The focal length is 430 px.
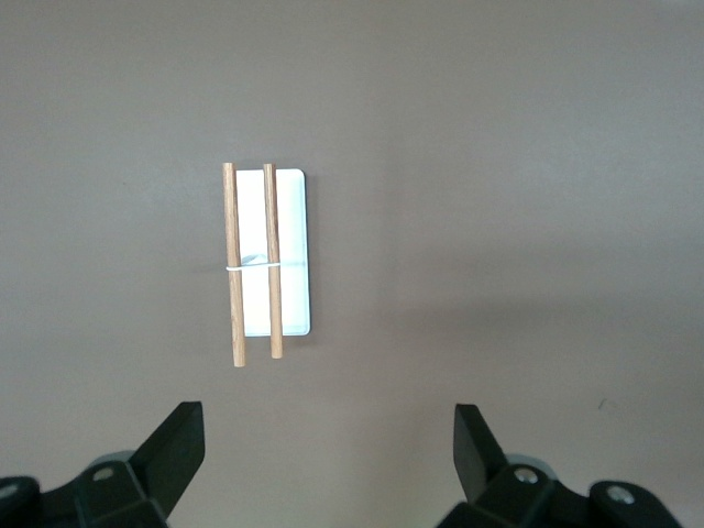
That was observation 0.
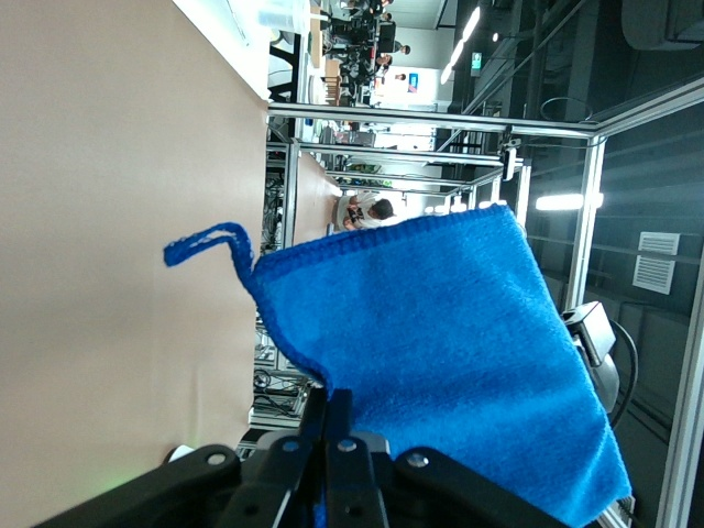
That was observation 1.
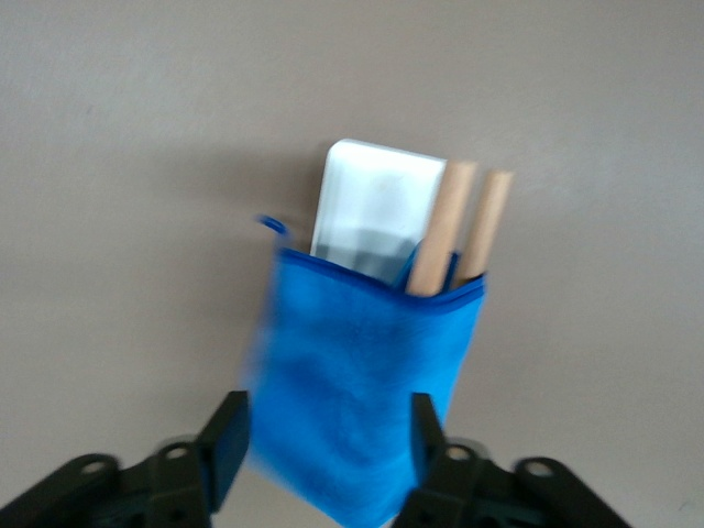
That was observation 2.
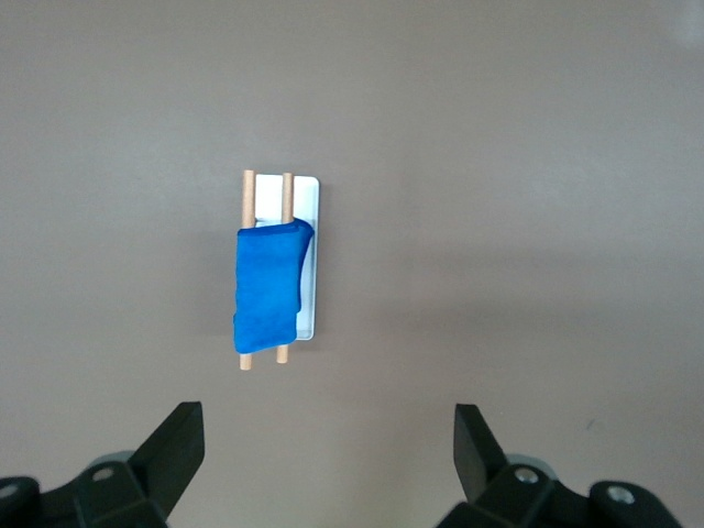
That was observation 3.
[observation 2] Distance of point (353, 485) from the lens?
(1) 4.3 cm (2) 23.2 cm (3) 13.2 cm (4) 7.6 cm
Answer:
(2)
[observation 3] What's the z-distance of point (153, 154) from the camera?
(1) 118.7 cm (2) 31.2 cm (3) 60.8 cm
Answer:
(3)
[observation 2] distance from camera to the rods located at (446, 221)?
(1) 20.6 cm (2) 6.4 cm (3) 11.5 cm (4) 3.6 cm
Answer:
(1)
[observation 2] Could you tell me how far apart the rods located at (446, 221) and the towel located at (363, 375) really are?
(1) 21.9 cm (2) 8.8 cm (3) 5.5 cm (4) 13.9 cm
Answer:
(2)
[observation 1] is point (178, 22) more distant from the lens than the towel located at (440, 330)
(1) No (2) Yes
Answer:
(2)
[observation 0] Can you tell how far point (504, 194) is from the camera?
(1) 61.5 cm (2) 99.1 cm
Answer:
(1)
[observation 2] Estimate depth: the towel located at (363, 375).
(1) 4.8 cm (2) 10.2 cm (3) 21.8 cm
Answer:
(3)
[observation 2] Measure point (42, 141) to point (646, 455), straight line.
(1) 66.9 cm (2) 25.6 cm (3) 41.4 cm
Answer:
(1)
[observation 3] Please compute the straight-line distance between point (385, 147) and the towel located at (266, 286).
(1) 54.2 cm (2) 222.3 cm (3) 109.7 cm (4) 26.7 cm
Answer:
(4)
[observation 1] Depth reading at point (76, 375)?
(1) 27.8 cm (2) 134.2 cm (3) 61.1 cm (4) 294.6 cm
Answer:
(3)
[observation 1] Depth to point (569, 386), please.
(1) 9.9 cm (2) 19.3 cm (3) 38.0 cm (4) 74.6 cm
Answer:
(2)
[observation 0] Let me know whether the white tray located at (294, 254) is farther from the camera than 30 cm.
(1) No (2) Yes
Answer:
(2)
